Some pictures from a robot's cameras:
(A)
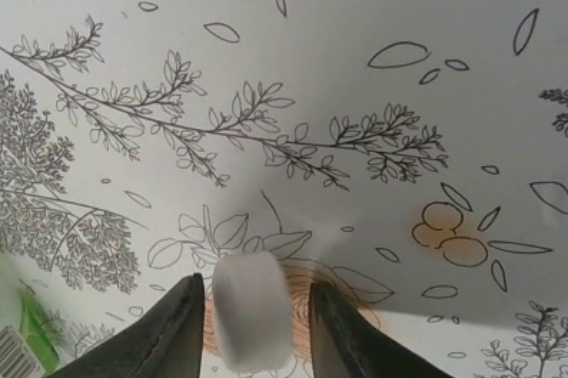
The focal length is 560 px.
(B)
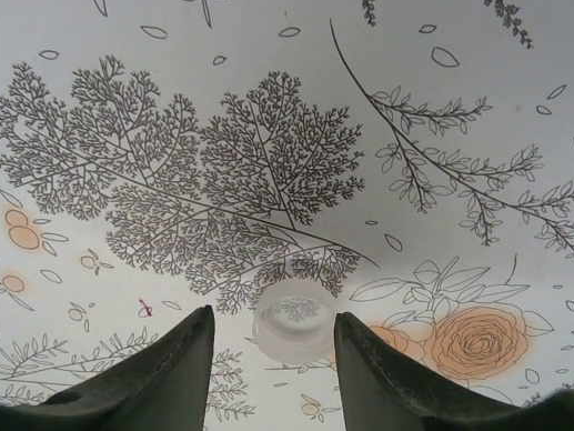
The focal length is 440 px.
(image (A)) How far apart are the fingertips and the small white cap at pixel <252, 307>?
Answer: 0.004m.
